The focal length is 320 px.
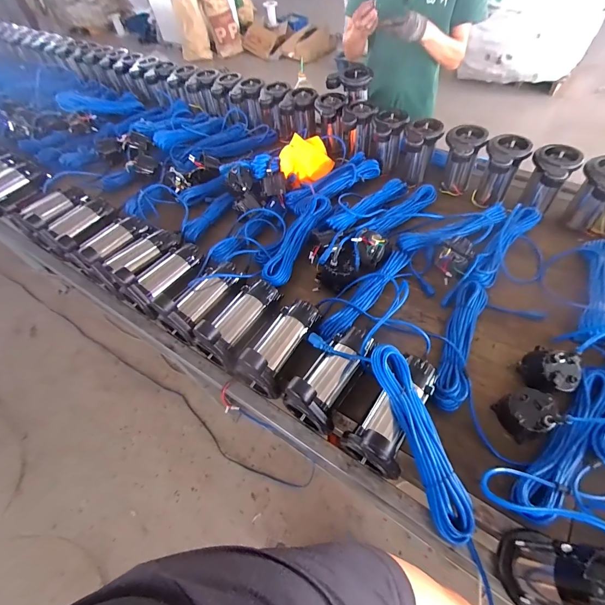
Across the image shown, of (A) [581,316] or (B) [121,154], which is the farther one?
(B) [121,154]

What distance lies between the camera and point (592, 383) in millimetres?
639

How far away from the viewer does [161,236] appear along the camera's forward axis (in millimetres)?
1031

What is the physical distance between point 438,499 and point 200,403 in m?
1.33

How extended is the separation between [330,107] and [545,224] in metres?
0.84

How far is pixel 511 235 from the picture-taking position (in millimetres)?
907

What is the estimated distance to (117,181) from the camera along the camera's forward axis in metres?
1.30

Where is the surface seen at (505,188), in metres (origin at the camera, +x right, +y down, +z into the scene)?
(0.641, -0.359, 0.991)

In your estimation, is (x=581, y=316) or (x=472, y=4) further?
(x=472, y=4)

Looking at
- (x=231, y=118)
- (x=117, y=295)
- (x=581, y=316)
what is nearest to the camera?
(x=581, y=316)

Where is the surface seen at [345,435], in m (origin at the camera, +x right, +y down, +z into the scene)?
(0.085, 0.261, 0.617)

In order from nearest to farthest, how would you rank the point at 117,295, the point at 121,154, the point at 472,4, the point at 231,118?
the point at 117,295, the point at 472,4, the point at 121,154, the point at 231,118

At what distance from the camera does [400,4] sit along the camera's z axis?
109.8 cm

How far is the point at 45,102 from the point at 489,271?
200.0 centimetres

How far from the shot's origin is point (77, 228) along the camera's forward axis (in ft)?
3.41

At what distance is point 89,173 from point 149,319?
88.6 centimetres

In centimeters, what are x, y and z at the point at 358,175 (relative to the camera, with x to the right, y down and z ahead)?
(19.4, -43.7, 110.8)

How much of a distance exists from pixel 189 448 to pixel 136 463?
0.713 ft

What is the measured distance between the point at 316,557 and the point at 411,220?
3.151 feet

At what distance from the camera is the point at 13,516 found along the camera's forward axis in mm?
1255

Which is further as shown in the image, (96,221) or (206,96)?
(206,96)

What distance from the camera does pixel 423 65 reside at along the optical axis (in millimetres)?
1168

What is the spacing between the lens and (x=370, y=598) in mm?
255
